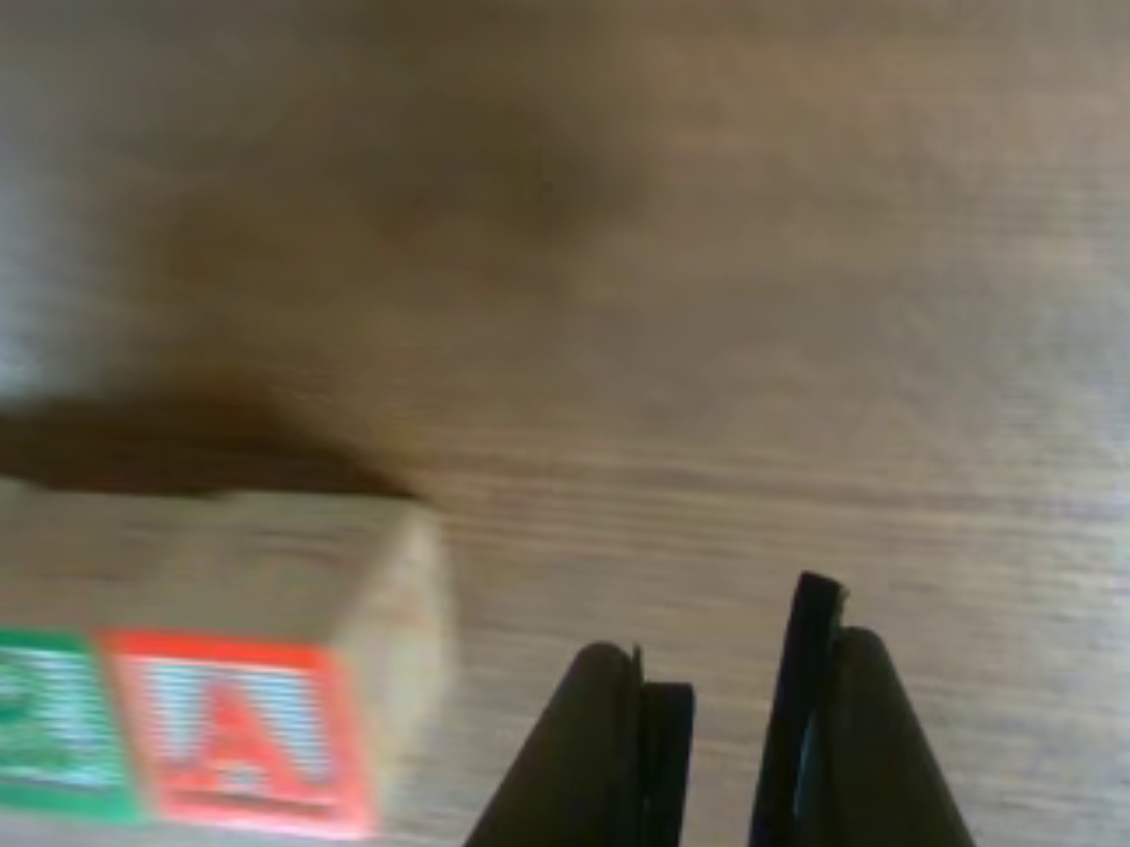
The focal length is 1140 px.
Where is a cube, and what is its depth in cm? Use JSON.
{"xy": [8, 624], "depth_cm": 13.6}
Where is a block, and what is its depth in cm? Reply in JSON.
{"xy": [288, 656], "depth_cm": 13.1}
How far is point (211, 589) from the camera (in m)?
0.140
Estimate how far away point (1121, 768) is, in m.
0.151
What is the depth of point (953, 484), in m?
0.140
